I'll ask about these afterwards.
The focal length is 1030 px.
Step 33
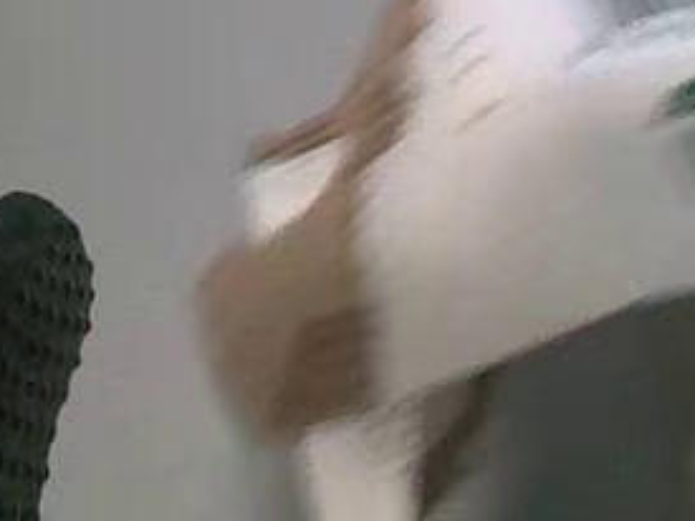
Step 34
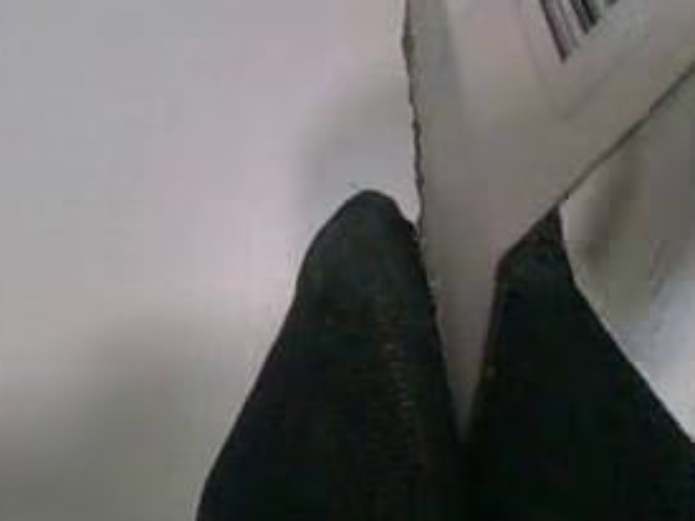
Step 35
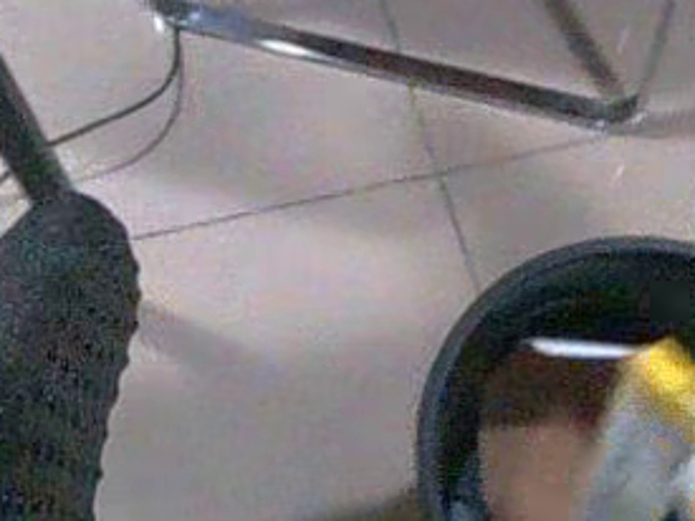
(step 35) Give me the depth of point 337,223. about 869 millimeters
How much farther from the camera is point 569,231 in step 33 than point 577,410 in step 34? 28 millimeters
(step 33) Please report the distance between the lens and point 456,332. about 99 millimeters
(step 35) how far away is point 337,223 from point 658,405 about 381 millimeters
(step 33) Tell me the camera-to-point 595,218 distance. about 94 millimeters
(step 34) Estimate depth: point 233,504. about 67 millimeters
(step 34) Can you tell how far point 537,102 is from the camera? about 72 millimeters
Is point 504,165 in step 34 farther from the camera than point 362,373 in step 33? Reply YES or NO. NO
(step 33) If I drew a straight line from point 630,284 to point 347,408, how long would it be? about 32 millimeters
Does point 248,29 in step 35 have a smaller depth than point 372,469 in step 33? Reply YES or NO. NO
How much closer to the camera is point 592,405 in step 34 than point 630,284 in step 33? 23 millimeters
